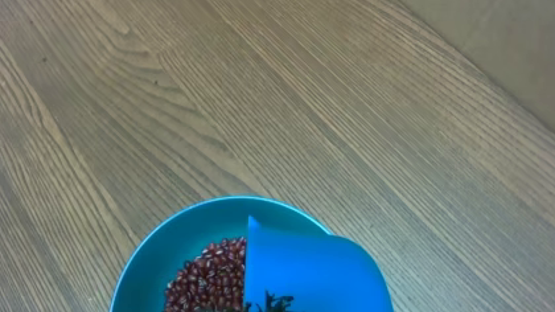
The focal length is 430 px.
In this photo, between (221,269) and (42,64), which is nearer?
(221,269)

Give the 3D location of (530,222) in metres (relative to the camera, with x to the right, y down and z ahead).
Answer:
(0.227, 0.060, 0.389)

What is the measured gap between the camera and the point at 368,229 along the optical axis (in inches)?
15.35

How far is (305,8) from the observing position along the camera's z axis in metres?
0.488

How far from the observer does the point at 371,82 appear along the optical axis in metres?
0.449

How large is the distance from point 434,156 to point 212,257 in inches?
9.12

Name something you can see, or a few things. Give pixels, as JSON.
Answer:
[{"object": "scoop", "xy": [324, 300]}]

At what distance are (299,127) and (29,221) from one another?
27.6 cm

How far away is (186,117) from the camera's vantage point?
43.8cm

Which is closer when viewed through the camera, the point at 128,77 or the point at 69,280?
the point at 69,280

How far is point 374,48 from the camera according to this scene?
0.465 metres

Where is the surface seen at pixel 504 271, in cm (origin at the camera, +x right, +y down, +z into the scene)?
(19.6, 10.0, 37.3)

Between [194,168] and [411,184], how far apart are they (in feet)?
0.678

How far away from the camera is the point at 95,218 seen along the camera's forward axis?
39.7 cm

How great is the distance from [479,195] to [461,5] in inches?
7.17

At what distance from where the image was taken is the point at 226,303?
317 mm

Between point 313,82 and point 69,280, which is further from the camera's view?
point 313,82

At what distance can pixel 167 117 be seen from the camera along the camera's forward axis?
0.438 m
